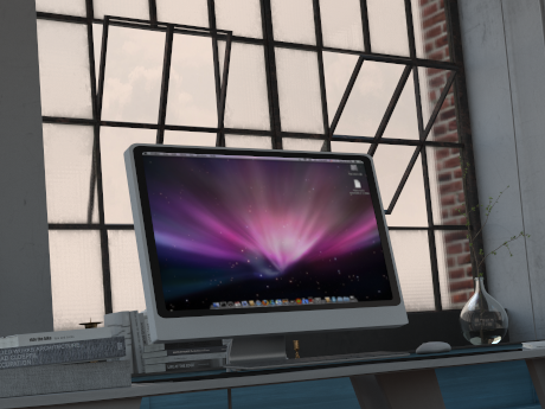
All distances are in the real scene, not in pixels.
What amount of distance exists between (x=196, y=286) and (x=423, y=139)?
3.27 metres

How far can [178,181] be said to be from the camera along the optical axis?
2.51 metres

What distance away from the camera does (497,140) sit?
5540 millimetres

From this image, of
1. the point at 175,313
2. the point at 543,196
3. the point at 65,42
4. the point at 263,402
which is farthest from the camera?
the point at 543,196

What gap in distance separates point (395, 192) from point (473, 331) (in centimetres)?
105

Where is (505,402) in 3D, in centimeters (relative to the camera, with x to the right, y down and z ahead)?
(107, 91, 479)

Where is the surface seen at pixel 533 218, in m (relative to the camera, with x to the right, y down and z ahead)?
(1.33, 0.07, 5.31)

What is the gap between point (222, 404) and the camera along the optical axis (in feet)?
12.4

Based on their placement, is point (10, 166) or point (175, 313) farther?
point (10, 166)

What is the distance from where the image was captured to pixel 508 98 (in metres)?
5.47

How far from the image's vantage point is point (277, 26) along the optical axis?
515 cm

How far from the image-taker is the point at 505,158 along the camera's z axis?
549 centimetres

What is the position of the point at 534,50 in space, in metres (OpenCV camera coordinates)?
(1.33, -0.78, 5.33)

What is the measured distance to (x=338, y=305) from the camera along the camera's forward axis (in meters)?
2.62

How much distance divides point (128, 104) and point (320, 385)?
1.50 meters

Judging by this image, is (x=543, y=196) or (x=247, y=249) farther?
(x=543, y=196)

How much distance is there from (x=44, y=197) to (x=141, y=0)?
1.20m

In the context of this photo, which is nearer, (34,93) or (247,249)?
(247,249)

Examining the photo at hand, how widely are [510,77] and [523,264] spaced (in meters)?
0.98

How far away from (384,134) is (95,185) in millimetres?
1616

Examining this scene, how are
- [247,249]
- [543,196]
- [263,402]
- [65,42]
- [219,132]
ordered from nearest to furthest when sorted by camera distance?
1. [247,249]
2. [263,402]
3. [65,42]
4. [219,132]
5. [543,196]

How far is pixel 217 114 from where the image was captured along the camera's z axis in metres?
4.84

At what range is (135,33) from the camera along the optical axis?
14.9 feet
